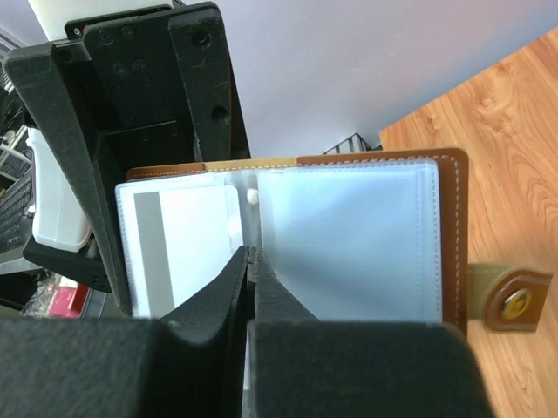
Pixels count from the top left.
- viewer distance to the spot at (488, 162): 498 mm
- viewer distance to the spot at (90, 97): 163 mm
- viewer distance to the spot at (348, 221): 136 mm
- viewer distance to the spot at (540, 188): 437 mm
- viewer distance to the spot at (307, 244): 142 mm
